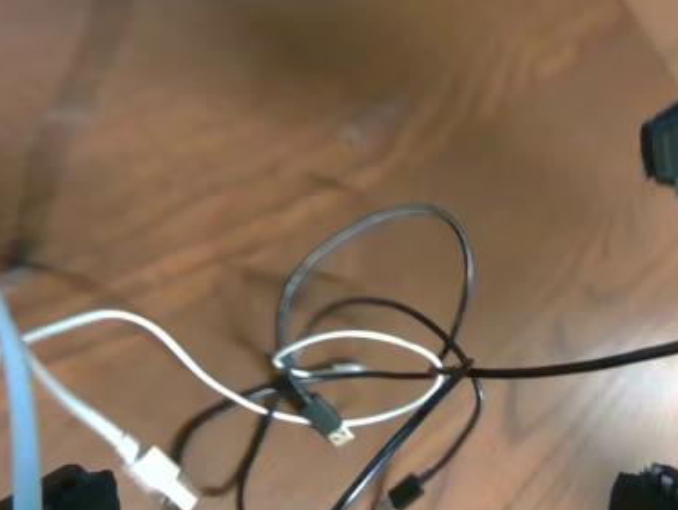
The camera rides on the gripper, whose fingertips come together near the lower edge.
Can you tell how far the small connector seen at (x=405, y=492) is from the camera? 37.4 cm.
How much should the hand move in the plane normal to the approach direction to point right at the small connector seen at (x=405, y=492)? 2.2 cm right / 20.7 cm down.
